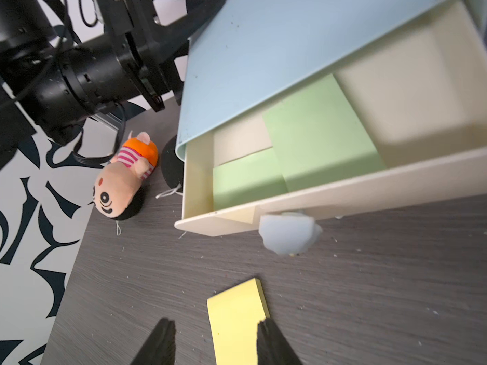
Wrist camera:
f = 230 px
The gap between the jaw tips and the drawer at <421, 85> is about 7 inches.
Measured against the claw, the plush toy at <119, 193> lies left.
The forward offset of the plush toy at <119, 193> from the gripper's fingertips along the tool axis is 14 inches.
